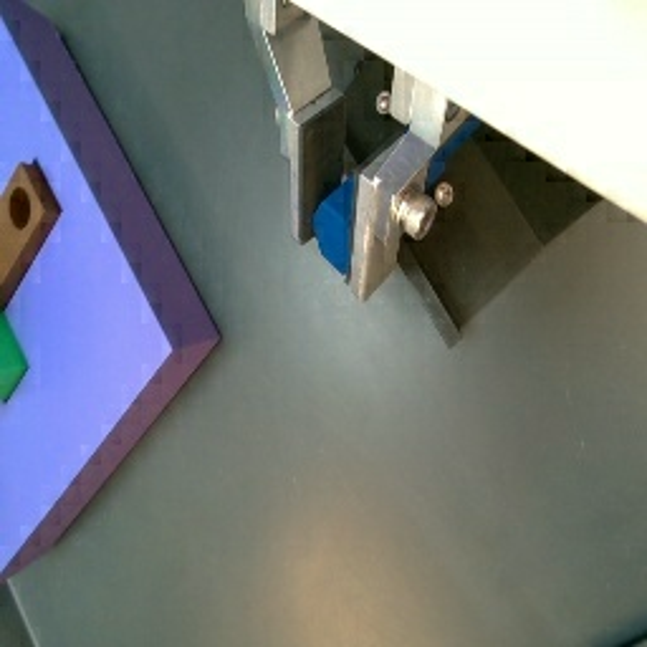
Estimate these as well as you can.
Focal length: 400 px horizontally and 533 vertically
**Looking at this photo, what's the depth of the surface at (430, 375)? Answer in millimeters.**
229 millimeters.

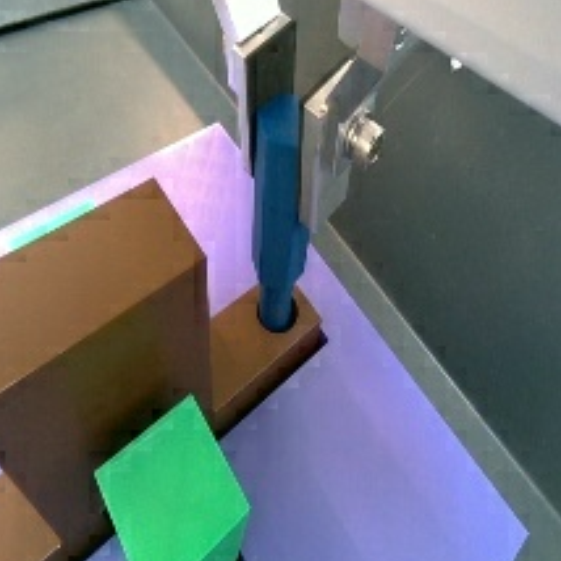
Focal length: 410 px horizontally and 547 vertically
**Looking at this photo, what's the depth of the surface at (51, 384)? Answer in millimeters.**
92 millimeters.

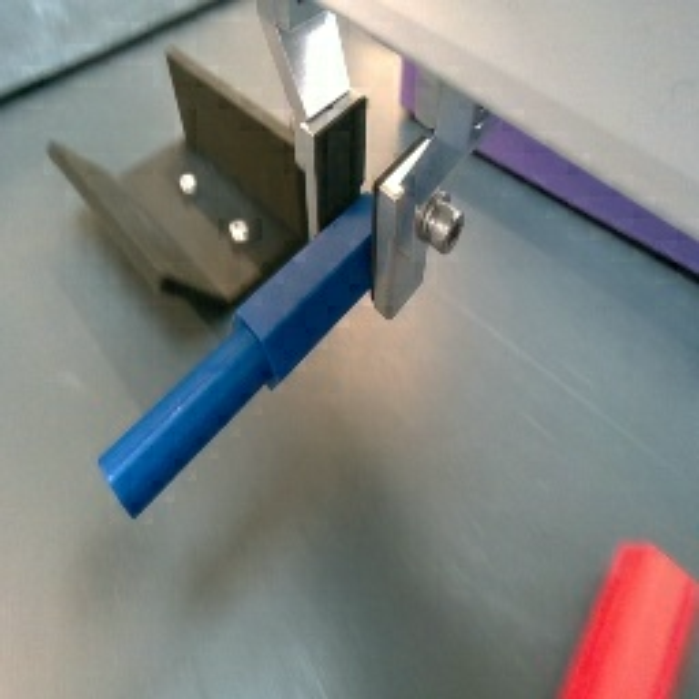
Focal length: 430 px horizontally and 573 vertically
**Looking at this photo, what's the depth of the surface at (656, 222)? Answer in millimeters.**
221 millimeters.

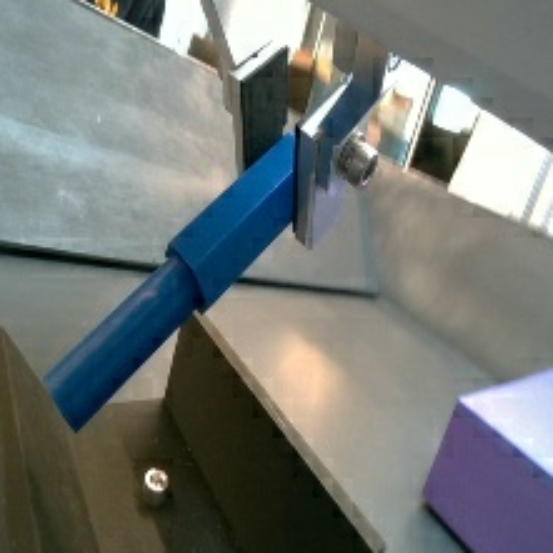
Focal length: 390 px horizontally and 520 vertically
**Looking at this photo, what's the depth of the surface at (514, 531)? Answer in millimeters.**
192 millimeters.

